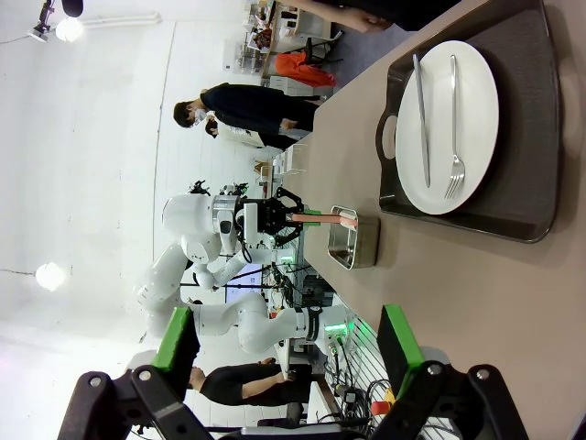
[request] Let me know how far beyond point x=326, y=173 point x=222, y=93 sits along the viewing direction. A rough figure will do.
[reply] Approx. 1.3 m
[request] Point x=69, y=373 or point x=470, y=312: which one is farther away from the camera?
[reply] Point x=69, y=373
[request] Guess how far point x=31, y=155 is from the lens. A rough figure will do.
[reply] Approx. 3.6 m
